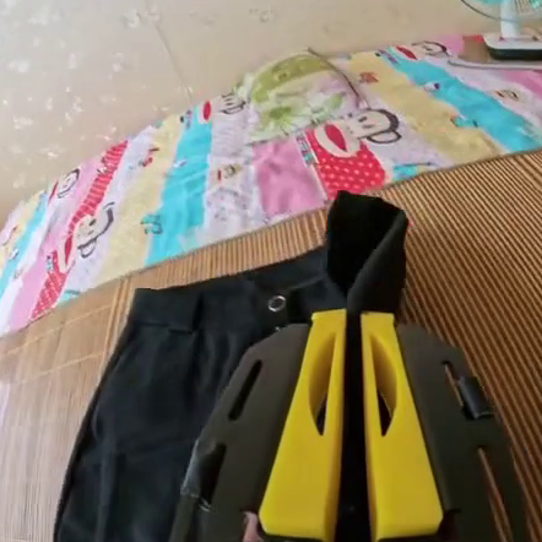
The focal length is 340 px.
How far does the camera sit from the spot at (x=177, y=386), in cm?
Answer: Approximately 38.1 cm.
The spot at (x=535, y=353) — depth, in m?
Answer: Approximately 0.261 m.
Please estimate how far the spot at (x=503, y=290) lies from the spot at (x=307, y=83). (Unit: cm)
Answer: Approximately 71.9 cm.
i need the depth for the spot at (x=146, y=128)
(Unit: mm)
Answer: Approximately 1182 mm.
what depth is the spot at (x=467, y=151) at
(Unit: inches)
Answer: Approximately 20.2 in.
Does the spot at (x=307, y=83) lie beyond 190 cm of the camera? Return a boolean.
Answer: False
